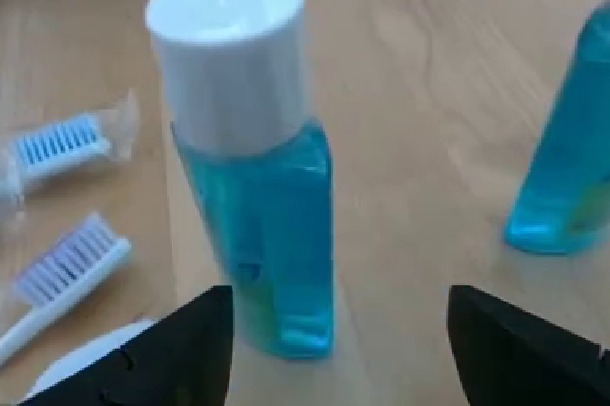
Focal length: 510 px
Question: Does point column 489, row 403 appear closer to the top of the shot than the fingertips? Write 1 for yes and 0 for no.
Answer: 0

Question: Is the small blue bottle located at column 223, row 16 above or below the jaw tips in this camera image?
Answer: above

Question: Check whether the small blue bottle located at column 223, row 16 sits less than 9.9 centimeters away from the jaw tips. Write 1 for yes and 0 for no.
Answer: 1

